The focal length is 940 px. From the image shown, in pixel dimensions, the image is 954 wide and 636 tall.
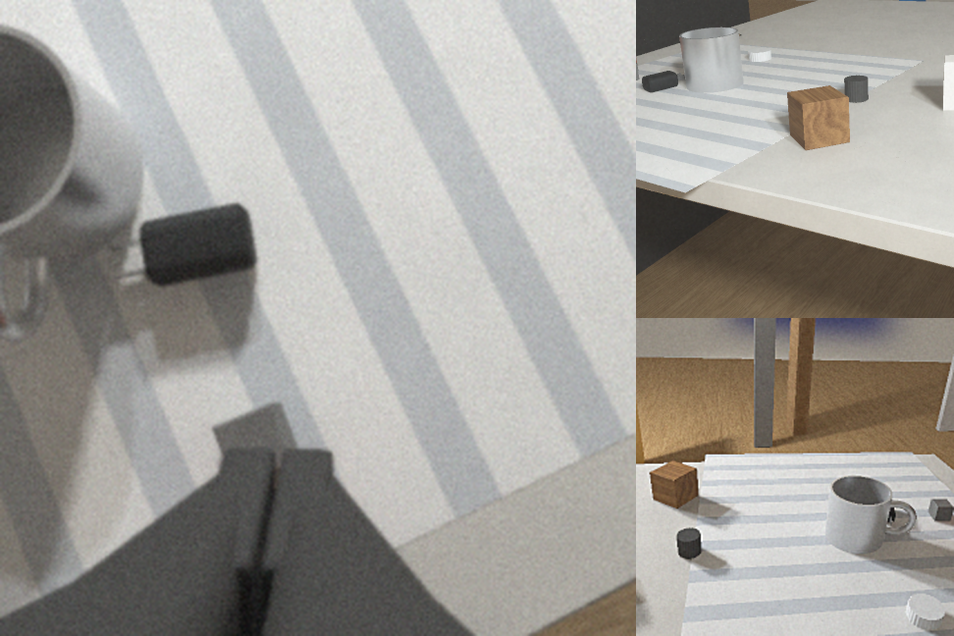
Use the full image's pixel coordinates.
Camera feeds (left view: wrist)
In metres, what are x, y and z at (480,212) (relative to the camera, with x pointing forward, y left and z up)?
(0.402, -0.071, 0.045)

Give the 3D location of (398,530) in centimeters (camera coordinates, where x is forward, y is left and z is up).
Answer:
(39.6, -3.4, -8.8)

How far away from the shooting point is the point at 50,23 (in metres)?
0.433

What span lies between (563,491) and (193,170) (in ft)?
0.695

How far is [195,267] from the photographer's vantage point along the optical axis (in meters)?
0.394

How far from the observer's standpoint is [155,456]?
0.411m

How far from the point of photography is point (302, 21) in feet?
1.372

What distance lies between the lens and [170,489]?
409 millimetres

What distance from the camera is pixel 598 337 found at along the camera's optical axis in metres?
0.392

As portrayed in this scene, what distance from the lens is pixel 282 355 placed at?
1.337 ft

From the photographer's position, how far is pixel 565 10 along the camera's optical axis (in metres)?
0.404
